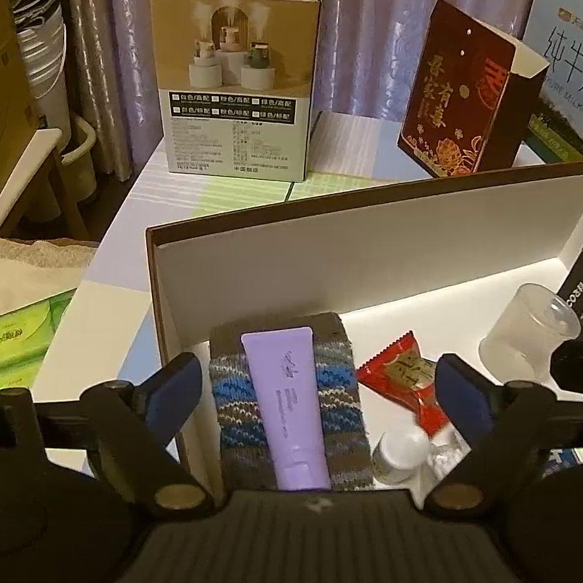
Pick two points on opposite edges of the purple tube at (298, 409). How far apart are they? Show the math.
Physical size ~ 3.4 cm
Edges: (260, 414), (319, 407)
Size in the image = sqrt((319 - 260)**2 + (414 - 407)**2) = 59 px
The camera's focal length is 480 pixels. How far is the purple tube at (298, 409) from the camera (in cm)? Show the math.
Distance from the camera = focal length * physical size / size in the image = 480 * 3.4 / 59 = 27.7 cm
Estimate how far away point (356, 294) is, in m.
0.33
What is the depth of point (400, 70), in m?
1.25
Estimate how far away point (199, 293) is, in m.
0.28
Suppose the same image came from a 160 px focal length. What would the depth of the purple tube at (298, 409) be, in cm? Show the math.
Distance from the camera = focal length * physical size / size in the image = 160 * 3.4 / 59 = 9.2 cm
